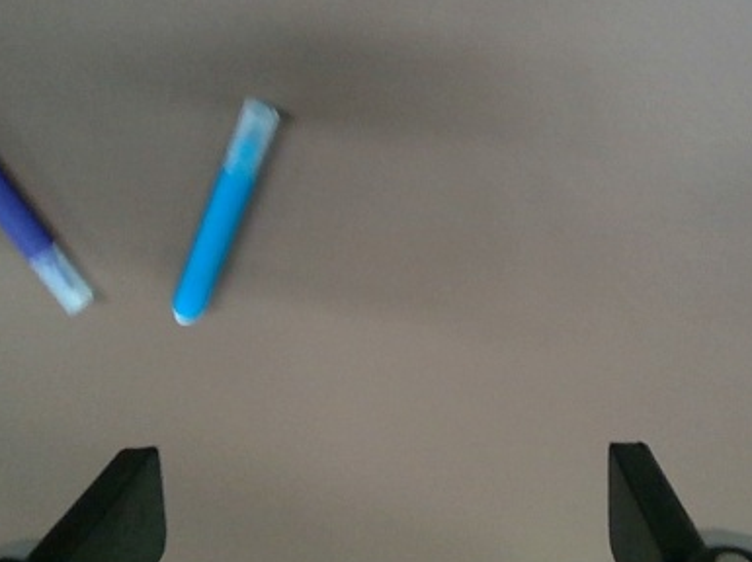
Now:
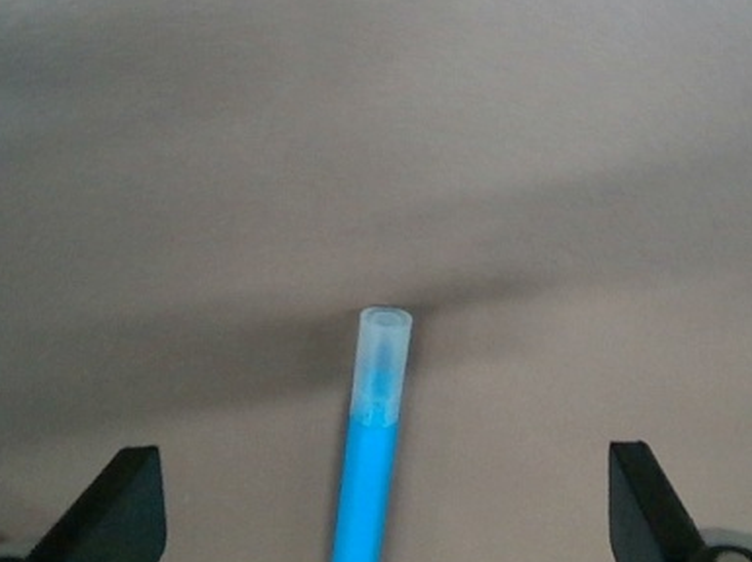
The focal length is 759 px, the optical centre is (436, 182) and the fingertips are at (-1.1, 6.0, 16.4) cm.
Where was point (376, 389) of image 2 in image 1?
[242, 152]
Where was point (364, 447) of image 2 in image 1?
[224, 189]
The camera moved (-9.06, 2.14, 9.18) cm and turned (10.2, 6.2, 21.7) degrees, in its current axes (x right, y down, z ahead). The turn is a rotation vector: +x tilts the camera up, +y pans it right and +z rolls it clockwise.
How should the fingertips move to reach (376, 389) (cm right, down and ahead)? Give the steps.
Match in image 1: (242, 152)
Lens distortion: small
With the camera's turn undone = (242, 152) rotated by (-10.2, -6.2, -21.7) degrees = (178, 380)
Disparity in x = 178 − 376 = -198 px
Pixels from centre = 178 − 436 = -258 px
Depth = (focal length × move right − pixels from centre × move ahead) / disparity = (759 × (-9.06) − (-258) × 9.18) / (-198) = (-6876.54 − (-2368.44)) / (-198) = -4508.1 / (-198) = 22.8 cm
Right of the camera = (x − centre x) × depth / focal length = (376 − 436) × 22.8 / 759 = -1.8 cm
Down from the camera = (y − centre y) × depth / focal length = (389 − 182) × 22.8 / 759 = 6.2 cm
Offset = (right, down, depth) − fingertips = (-1.8, 6.2, 22.8) − (-1.1, 6.0, 16.4) = (-0.7, 0.2, 6.4) cm
If I closed now, would that point be between the fingertips? no
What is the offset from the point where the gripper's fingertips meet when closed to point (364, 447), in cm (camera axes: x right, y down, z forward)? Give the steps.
Match in image 1: (224, 189)
Lens distortion: small
With the camera's turn undone = (224, 189) rotated by (-10.2, -6.2, -21.7) degrees = (172, 425)
Disparity in x = 172 − 364 = -192 px
Pixels from centre = 172 − 436 = -264 px
Depth = (focal length × move right − pixels from centre × move ahead) / disparity = (759 × (-9.06) − (-264) × 9.18) / (-192) = (-6876.54 − (-2423.52)) / (-192) = -4453.02 / (-192) = 23.2 cm
Right of the camera = (x − centre x) × depth / focal length = (364 − 436) × 23.2 / 759 = -2.2 cm
Down from the camera = (y − centre y) × depth / focal length = (447 − 182) × 23.2 / 759 = 8.1 cm
Offset = (right, down, depth) − fingertips = (-2.2, 8.1, 23.2) − (-1.1, 6.0, 16.4) = (-1.1, 2.1, 6.8) cm
If I closed now, would that point be between the fingertips? no
